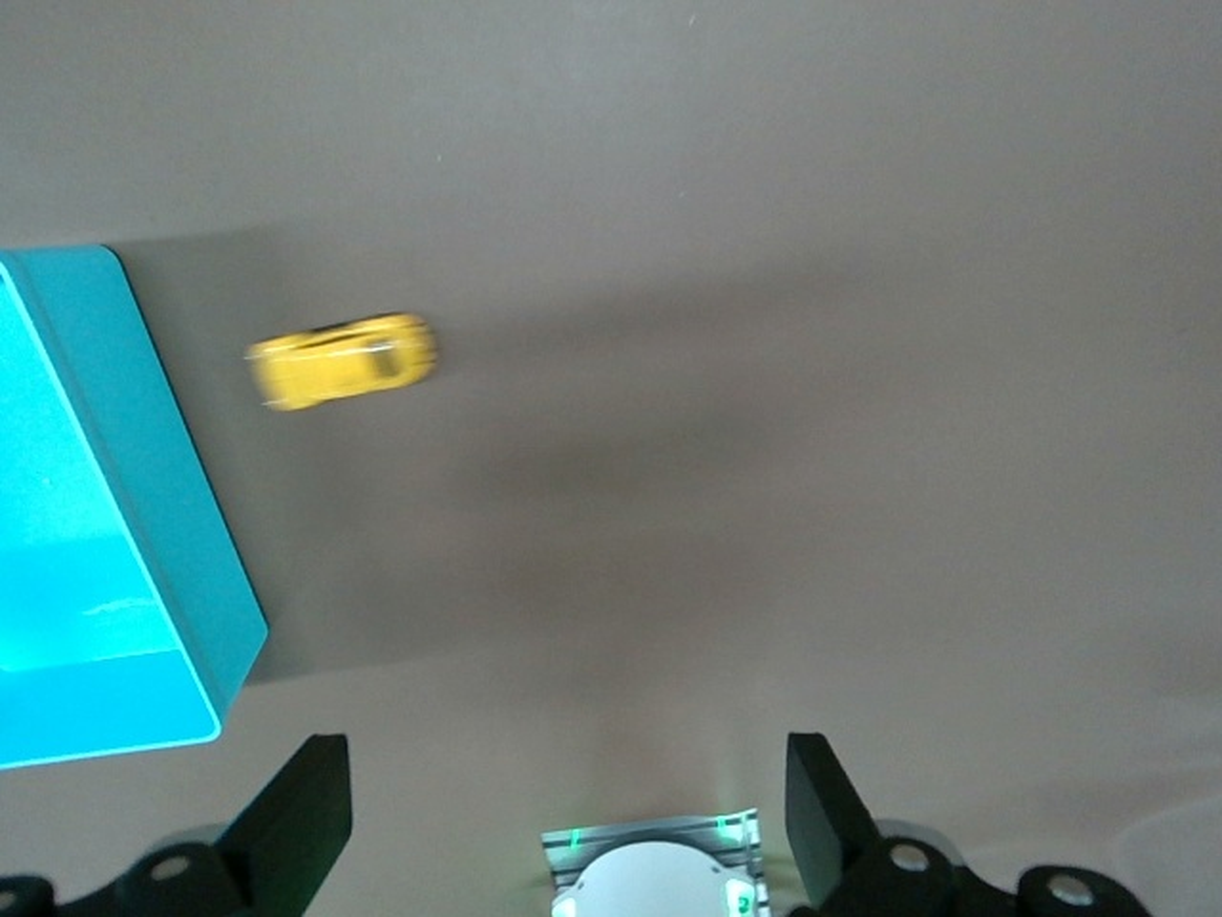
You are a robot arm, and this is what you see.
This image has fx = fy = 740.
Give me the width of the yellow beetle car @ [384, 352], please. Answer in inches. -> 1.8 inches
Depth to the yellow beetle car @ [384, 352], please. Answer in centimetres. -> 48.0 centimetres
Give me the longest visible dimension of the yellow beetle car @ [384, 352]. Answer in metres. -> 0.125 metres
